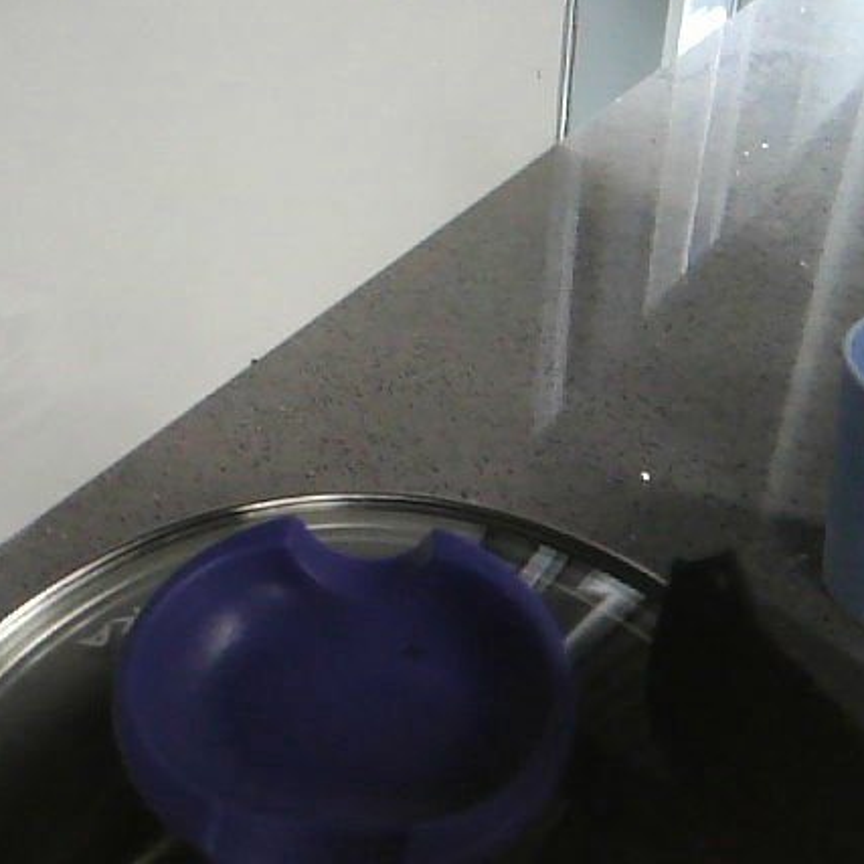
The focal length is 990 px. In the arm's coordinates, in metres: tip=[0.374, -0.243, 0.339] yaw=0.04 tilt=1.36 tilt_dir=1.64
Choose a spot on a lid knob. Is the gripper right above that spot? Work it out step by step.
Lid knob: pixel (344, 693)
Spot straight below the gripper: (335, 779)
Gap right in the picture ≈ 0.002 m
Gap up in the picture ≈ 0.013 m
Picture right, in the arm's axes = (cos(yaw), sin(yaw)) = (cos(0.04), sin(0.04)) = (0.999, 0.040)
Picture up, in the arm's axes = (-sin(yaw), cos(yaw)) = (-0.040, 0.999)
Move = gap right × picture right + gap up × picture up = 0.002 × (0.999, 0.040) + 0.013 × (-0.040, 0.999) = (0.001, 0.013) m
Target = tip + move = (0.374, -0.243) + (0.001, 0.013) = (0.375, -0.230) m
Distance to move = √(0.001² + 0.013²) = 0.013 m
Lined up (within 0.02 m)? 0.013 < 0.02, so yes
